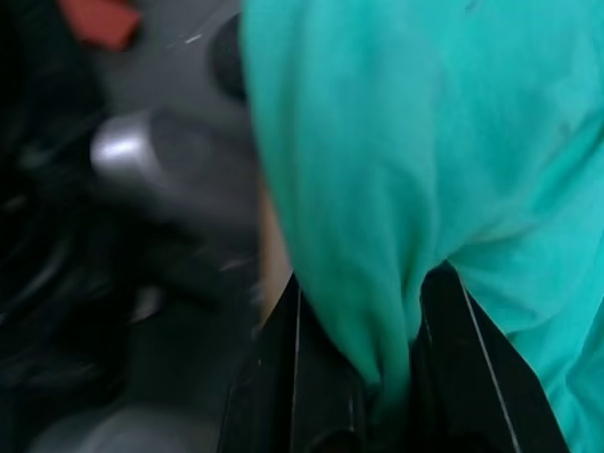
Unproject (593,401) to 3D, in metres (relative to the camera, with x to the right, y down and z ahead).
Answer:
(0.062, 0.037, 0.108)

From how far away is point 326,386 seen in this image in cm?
6.3

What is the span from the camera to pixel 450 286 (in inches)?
2.71

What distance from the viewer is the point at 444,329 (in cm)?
6.6

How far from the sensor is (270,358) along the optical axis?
0.213ft

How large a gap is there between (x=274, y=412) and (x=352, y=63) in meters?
0.045

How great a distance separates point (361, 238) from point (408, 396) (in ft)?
0.070

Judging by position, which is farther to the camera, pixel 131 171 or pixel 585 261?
pixel 131 171

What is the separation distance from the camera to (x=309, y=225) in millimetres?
66

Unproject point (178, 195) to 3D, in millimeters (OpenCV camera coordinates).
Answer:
(-104, -27, 455)

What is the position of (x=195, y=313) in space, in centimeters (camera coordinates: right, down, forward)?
(-14.7, 12.1, 75.7)

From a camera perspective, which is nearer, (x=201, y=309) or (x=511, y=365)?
(x=511, y=365)

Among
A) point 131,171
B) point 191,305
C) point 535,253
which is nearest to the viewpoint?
point 535,253

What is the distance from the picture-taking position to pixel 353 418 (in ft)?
0.202

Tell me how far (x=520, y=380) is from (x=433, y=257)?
1.8 cm

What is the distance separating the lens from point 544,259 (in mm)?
93

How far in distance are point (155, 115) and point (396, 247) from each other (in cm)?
41.8

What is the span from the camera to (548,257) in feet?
0.306

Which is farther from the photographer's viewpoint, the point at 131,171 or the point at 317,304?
the point at 131,171

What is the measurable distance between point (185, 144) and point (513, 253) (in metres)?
0.404

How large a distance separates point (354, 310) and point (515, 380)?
0.071ft

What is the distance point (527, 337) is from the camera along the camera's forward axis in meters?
0.101

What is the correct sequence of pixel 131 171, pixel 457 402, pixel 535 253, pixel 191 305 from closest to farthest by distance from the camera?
1. pixel 457 402
2. pixel 535 253
3. pixel 131 171
4. pixel 191 305
